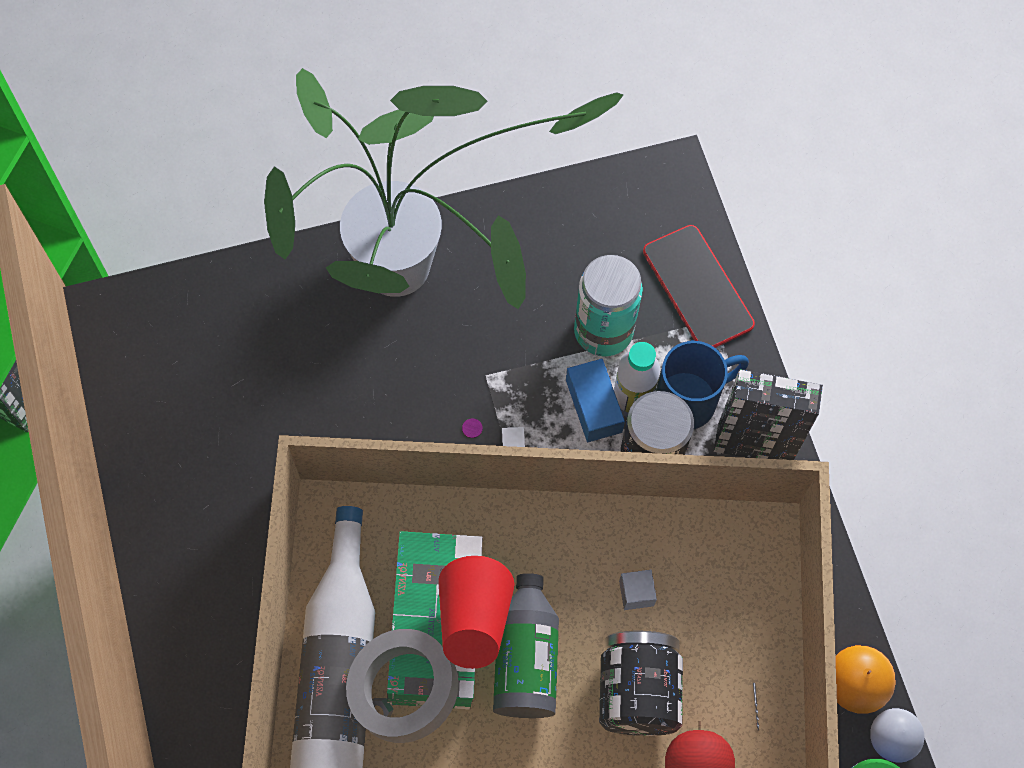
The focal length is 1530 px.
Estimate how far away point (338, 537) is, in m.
1.693
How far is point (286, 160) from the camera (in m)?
2.911
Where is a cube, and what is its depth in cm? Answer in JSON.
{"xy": [637, 589], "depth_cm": 169.1}
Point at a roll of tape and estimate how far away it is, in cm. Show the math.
Pixel: (371, 666)
Edge pixels: (362, 725), (441, 646)
Span in pixels = √((441 - 362)² + (725 - 646)²) = 112 px
Actual span ≈ 11.4 cm
Distance = focal length · actual span / span in pixels = 1530 · 11.4 / 112 = 155.7 cm
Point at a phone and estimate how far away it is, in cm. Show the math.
Pixel: (698, 287)
Edge pixels: (667, 235), (729, 340)
Span in pixels = √((729 - 667)² + (340 - 235)²) = 122 px
Actual span ≈ 15.6 cm
Distance = focal length · actual span / span in pixels = 1530 · 15.6 / 122 = 195.6 cm
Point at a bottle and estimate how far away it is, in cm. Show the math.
Pixel: (527, 654)
Edge pixels: (524, 717), (530, 573)
Span in pixels = √((530 - 524)² + (717 - 573)²) = 144 px
Actual span ≈ 15.5 cm
Distance = focal length · actual span / span in pixels = 1530 · 15.5 / 144 = 164.7 cm
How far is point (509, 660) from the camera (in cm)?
163.2
